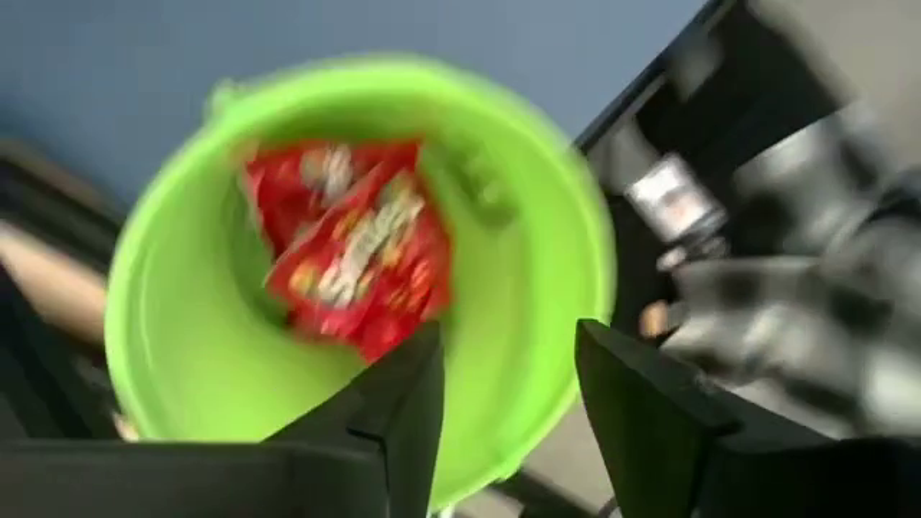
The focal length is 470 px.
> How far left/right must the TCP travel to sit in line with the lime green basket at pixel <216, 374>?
left 9.0 cm
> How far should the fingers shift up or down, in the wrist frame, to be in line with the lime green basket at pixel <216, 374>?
down 2.9 cm
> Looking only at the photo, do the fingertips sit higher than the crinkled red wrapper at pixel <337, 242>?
no
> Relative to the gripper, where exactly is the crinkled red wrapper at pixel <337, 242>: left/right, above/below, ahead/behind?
left 5.7 cm, up 0.4 cm and forward 6.8 cm
